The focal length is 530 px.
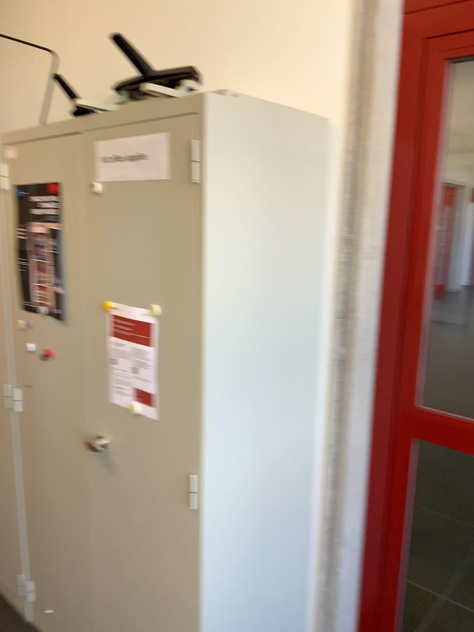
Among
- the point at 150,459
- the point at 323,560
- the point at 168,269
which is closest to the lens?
the point at 168,269

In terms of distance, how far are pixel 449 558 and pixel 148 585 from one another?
5.80 ft

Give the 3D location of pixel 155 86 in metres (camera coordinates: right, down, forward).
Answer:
(-0.21, -0.57, 1.35)

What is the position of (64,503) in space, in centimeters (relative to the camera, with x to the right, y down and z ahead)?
(-57, 64, 174)

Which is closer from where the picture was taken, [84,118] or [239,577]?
[84,118]

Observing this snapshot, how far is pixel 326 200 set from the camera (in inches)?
60.3

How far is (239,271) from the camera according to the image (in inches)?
51.3

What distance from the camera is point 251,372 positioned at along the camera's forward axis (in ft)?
4.69

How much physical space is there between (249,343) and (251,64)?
2.96ft

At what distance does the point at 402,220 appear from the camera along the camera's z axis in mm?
1474

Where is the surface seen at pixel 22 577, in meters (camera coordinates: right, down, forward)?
(-0.83, 1.04, 2.04)

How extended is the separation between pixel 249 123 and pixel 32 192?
75 centimetres

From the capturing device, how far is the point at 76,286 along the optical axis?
5.01 feet

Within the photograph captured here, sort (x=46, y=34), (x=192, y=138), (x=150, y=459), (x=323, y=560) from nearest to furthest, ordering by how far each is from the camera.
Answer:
1. (x=192, y=138)
2. (x=150, y=459)
3. (x=323, y=560)
4. (x=46, y=34)

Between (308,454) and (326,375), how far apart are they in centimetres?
30

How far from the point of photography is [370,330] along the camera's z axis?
1.58m

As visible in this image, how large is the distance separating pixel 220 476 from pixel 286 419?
303 mm

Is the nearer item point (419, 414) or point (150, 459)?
point (150, 459)

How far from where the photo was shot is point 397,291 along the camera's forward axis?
151cm

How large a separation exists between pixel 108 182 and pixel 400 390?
3.29 feet

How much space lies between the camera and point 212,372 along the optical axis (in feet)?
4.28

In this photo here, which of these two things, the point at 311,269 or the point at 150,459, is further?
the point at 311,269

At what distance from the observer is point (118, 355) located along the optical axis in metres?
1.43
